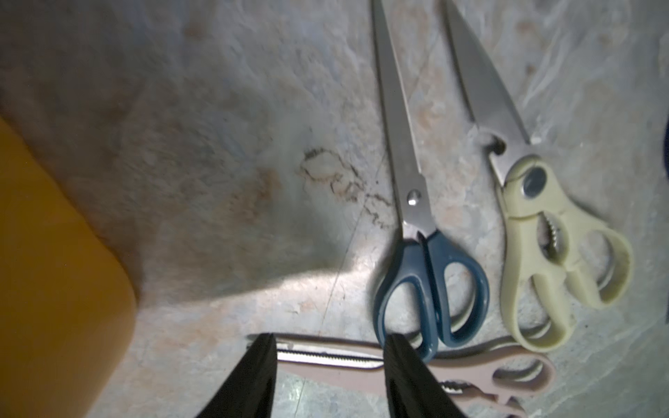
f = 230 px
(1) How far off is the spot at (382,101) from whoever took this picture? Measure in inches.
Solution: 4.1 inches
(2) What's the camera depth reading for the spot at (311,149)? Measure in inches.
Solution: 4.2 inches
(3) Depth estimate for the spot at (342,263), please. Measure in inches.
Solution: 4.9 inches
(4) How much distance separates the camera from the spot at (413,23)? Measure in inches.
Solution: 3.9 inches
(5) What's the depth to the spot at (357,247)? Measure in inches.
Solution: 4.8 inches
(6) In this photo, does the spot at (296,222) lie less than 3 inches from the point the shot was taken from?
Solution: no
